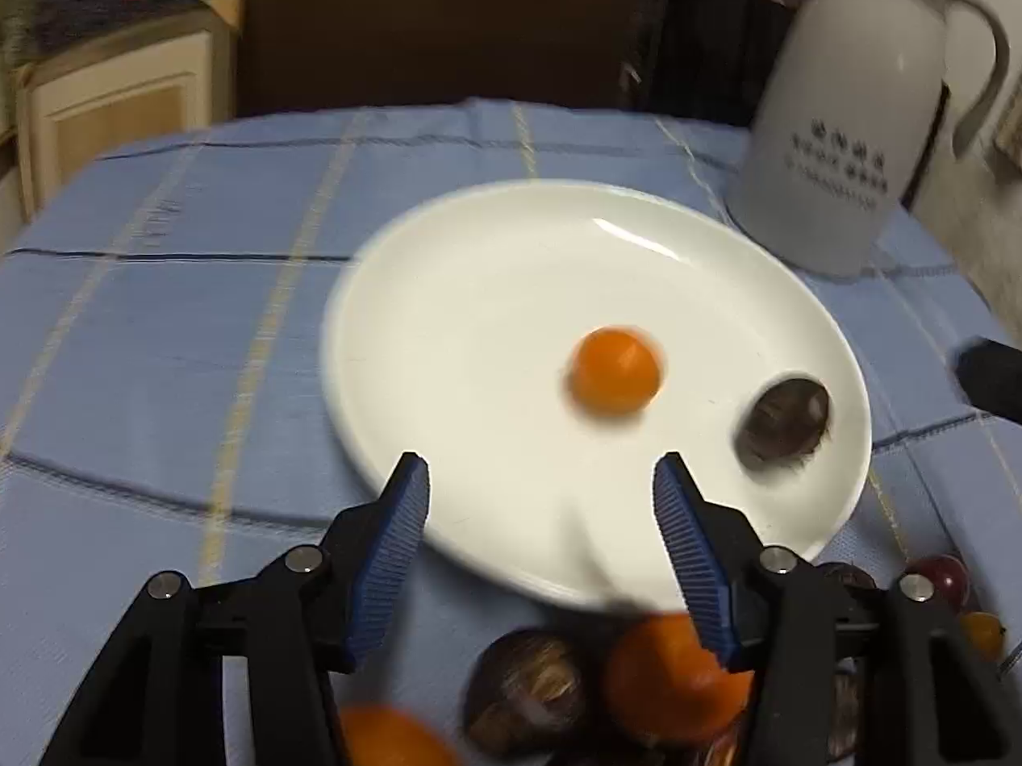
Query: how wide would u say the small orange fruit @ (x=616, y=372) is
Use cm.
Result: 3.8
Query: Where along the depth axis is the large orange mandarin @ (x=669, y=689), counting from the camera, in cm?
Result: 10.8
